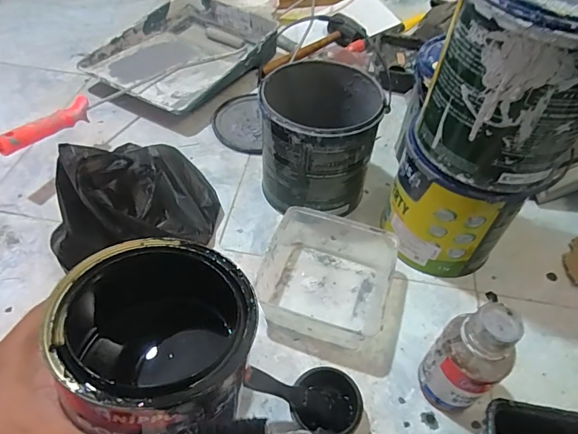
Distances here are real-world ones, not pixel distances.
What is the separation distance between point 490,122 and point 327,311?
1.038 feet

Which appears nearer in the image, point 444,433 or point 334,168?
point 444,433

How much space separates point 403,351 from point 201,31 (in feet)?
2.870

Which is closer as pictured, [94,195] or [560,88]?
[560,88]

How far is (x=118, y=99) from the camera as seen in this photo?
0.813 metres

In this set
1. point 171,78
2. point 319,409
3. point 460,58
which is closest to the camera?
point 460,58

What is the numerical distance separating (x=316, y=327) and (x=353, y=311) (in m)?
0.062

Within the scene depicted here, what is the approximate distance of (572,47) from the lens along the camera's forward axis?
1.141ft

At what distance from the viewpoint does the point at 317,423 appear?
475mm

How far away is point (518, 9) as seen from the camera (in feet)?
1.149

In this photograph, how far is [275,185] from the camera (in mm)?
675

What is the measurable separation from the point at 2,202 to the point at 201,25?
0.626 meters

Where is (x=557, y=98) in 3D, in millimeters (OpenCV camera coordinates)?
(247, -109, 387)

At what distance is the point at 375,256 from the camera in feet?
2.066

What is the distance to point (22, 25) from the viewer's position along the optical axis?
107.1 centimetres

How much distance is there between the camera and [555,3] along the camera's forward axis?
359mm

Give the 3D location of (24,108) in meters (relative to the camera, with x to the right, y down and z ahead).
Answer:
(-0.527, -0.215, 0.857)

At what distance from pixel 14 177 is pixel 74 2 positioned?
64.7 cm

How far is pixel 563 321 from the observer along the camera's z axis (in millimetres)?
598

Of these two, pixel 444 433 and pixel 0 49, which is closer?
pixel 444 433

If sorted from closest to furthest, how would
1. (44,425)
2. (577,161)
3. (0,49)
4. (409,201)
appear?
(44,425) < (409,201) < (577,161) < (0,49)

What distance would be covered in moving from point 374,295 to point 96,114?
2.101 feet

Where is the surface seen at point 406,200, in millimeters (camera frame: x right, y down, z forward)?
(164, -23, 588)
